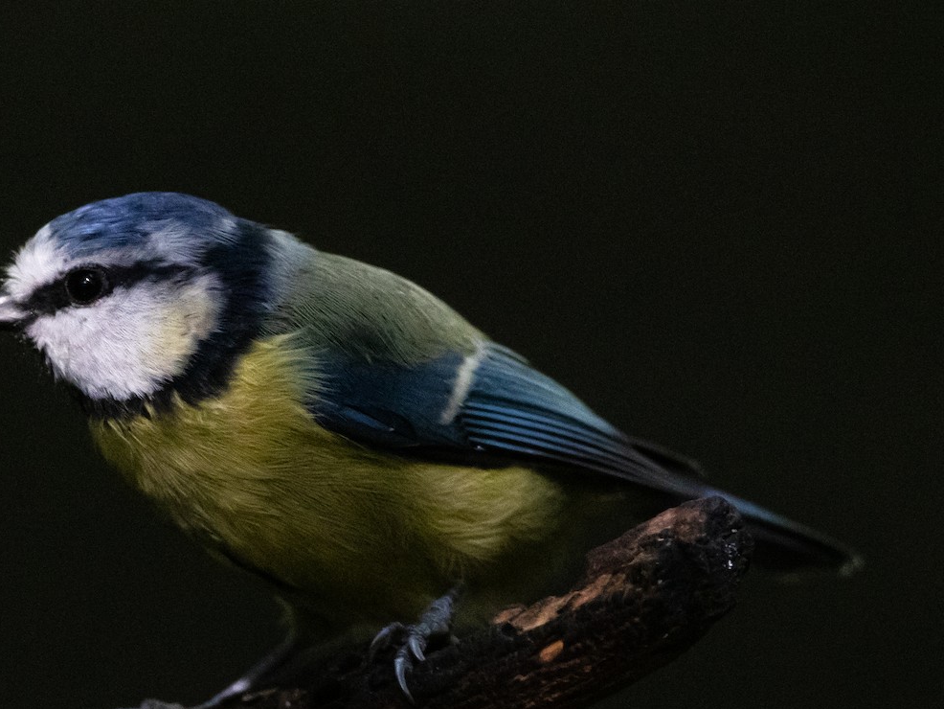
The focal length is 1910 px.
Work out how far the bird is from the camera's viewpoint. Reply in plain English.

Roughly 22.2 cm.

